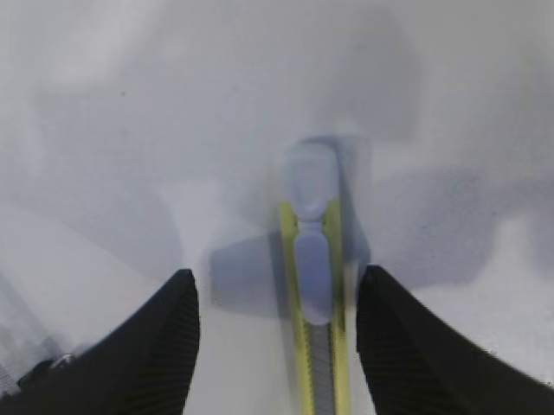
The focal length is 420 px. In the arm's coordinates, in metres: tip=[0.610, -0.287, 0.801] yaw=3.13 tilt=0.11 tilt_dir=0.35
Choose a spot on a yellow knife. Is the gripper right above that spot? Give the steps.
Yellow knife: pixel (313, 286)
Spot straight below the gripper: (275, 271)
Gap right in the picture ≈ 0.011 m
Gap up in the picture ≈ 0.005 m (measured parallel to the ground, though from here the point appears below the landing spot)
Picture right, in the arm's axes = (cos(yaw), sin(yaw)) = (cos(3.13), sin(3.13)) = (-1.000, 0.012)
Picture up, in the arm's axes = (-sin(yaw), cos(yaw)) = (-0.012, -1.000)
Move = gap right × picture right + gap up × picture up = 0.011 × (-1.000, 0.012) + 0.005 × (-0.012, -1.000) = (-0.011, -0.005) m
Goal = tip + move = (0.610, -0.287) + (-0.011, -0.005) = (0.599, -0.292) m
Length of the move = √((-0.011)² + (-0.005)²) = 0.012 m
Lined up (within 0.02 m)? 0.012 < 0.02, so yes
